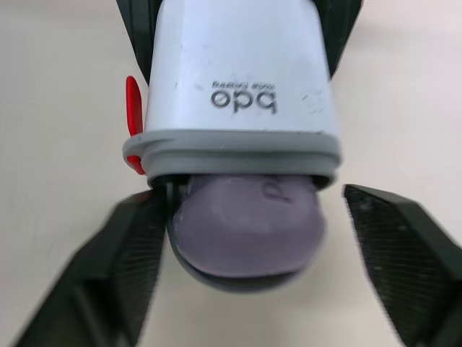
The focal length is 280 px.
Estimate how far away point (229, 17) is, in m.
0.09
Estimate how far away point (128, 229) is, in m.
0.07
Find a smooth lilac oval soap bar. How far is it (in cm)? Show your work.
Position in the image: (242, 227)
Endpoints: (174, 226), (323, 227)
Apparent size = sqrt((323 - 174)^2 + (227 - 226)^2) = 149 px
True size: about 4.4 cm
Distance = focal length * true size / apparent size = 280 * 4.4 / 149 = 8.3 cm
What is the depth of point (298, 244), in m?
0.08
